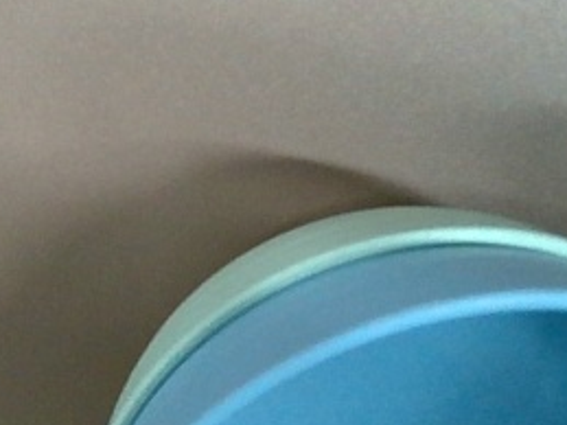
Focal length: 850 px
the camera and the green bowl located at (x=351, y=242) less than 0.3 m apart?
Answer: Yes
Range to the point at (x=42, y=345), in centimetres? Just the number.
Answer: 20.3
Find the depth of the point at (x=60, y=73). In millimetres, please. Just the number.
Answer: 181
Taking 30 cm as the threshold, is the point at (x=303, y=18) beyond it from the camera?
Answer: No
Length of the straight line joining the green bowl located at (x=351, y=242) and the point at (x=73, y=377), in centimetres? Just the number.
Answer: 8.7
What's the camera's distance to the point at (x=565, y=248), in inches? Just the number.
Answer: 6.7
